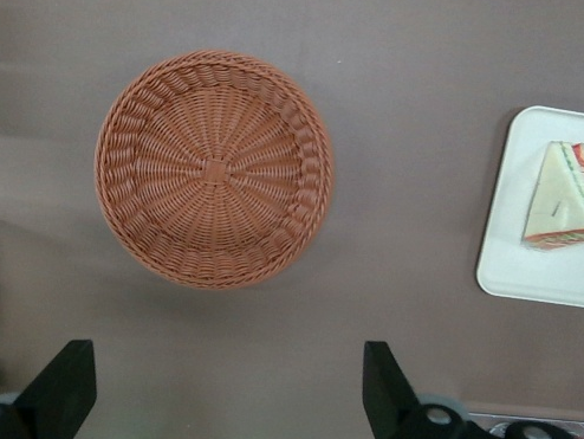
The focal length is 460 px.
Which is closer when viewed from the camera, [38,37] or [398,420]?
[398,420]

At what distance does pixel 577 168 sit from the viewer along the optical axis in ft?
2.000

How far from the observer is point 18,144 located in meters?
0.584

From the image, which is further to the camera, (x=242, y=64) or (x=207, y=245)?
(x=207, y=245)

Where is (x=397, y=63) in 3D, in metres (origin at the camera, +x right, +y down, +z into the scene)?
(0.138, -0.204, 0.600)

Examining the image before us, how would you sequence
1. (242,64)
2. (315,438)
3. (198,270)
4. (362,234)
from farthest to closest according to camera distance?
(315,438) > (362,234) > (198,270) > (242,64)

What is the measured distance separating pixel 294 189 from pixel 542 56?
370 millimetres

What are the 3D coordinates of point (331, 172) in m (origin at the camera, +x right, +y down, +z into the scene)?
(0.048, -0.058, 0.566)

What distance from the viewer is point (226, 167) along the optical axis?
59.8cm

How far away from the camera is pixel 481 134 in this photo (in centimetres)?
62.7

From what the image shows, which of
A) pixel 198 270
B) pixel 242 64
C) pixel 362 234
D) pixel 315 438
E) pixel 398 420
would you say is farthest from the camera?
pixel 315 438

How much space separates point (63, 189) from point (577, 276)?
0.729m

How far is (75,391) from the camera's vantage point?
13.1 centimetres

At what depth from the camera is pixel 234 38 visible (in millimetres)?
578

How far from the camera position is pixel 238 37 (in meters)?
0.578

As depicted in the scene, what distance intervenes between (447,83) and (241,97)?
10.72 inches

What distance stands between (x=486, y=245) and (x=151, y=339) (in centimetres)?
49.1

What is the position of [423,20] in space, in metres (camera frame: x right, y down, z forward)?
(0.170, -0.257, 0.591)

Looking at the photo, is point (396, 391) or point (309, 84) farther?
point (309, 84)

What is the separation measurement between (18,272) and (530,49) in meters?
0.755

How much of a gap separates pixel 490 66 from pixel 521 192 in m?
0.176

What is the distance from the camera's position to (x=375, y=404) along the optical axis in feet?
0.437

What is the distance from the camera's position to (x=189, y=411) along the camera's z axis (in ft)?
2.229
